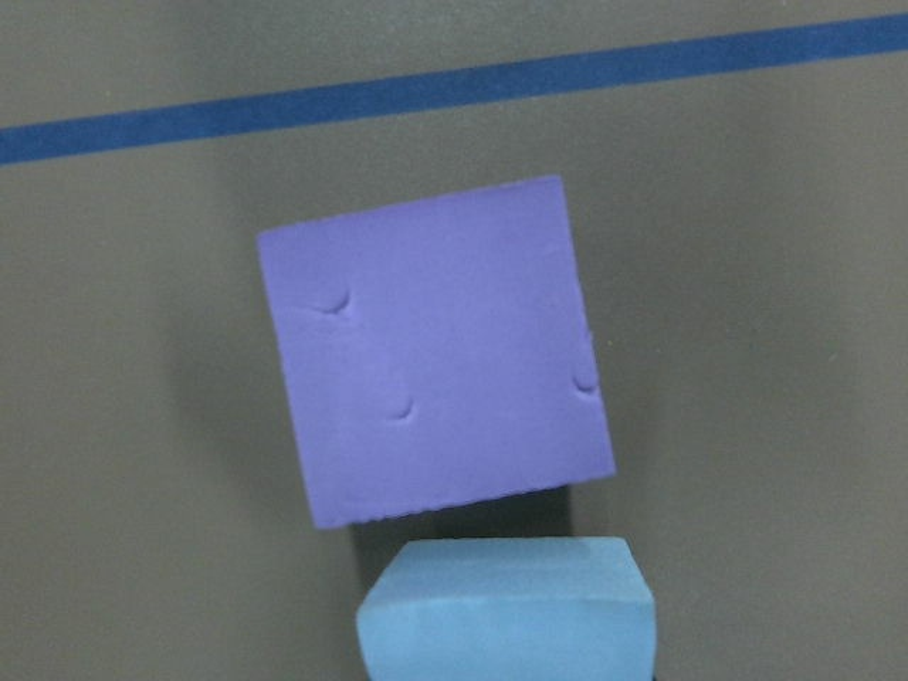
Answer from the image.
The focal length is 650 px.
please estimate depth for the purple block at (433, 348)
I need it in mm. 129 millimetres.
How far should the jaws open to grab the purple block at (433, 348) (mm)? 61 millimetres.
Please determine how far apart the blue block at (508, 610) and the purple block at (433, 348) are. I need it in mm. 55 millimetres.
